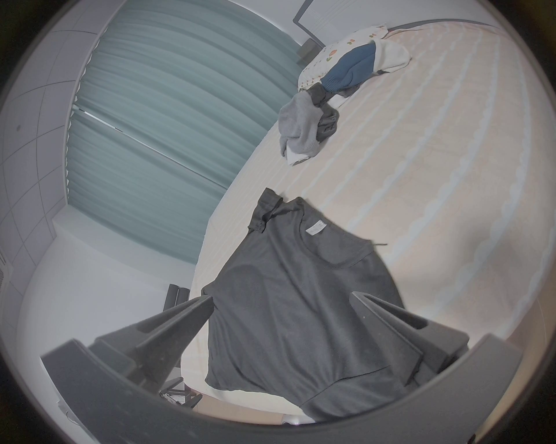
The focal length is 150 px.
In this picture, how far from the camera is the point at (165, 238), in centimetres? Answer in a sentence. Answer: The camera sees the point at (165, 238) at a depth of 195.1 centimetres.
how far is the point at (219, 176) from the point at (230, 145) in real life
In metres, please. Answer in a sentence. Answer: Going straight from the point at (230, 145) to the point at (219, 176) covers 0.369 metres.
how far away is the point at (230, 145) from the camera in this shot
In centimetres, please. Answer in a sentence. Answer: Seen from the camera, the point at (230, 145) lies at a depth of 139.4 centimetres.
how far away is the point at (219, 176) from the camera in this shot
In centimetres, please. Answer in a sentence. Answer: Seen from the camera, the point at (219, 176) lies at a depth of 157.0 centimetres.
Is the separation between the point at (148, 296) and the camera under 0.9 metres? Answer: No.
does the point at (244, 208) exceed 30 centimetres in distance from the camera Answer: Yes.
